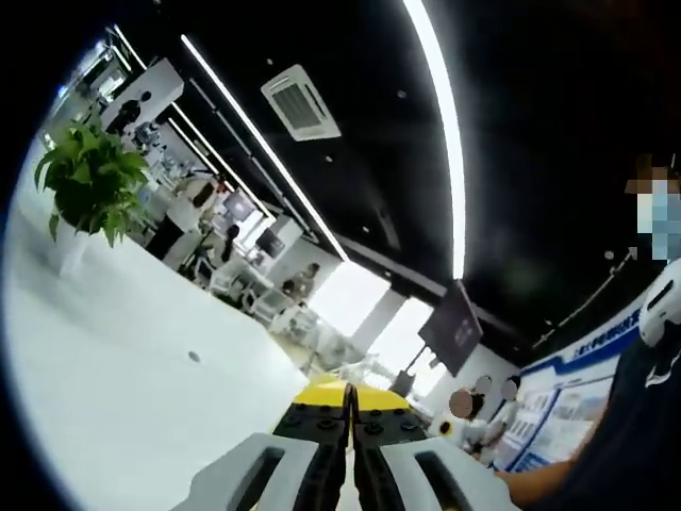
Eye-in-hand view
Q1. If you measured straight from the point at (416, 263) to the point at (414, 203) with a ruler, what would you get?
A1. 151 centimeters.

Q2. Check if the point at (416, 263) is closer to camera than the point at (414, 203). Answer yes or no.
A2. No.

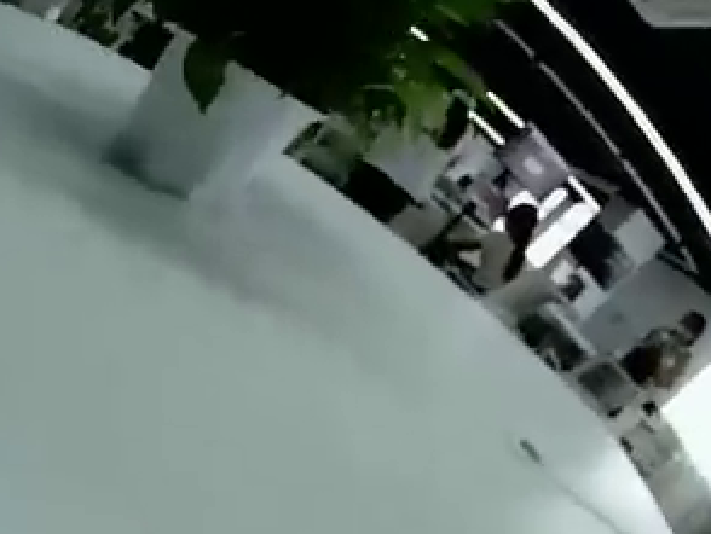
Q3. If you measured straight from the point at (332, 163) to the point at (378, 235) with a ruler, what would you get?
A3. 235 centimeters.

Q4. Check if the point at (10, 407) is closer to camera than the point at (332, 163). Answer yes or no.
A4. Yes.

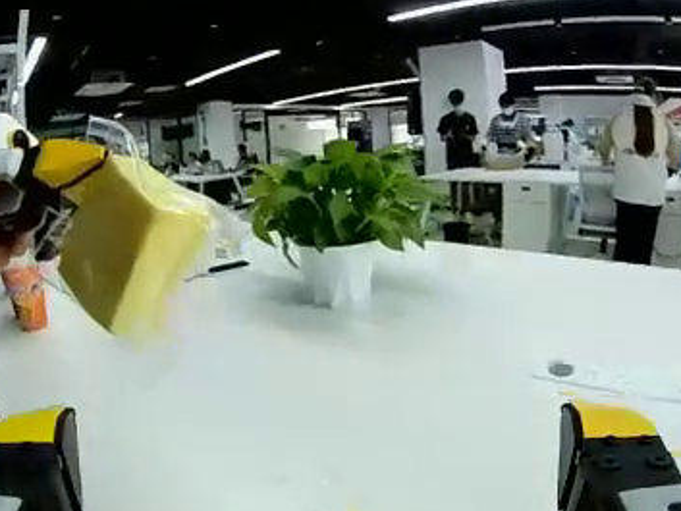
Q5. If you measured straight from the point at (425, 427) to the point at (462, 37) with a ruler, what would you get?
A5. 585 centimeters.

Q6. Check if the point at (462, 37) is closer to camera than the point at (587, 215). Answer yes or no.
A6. No.

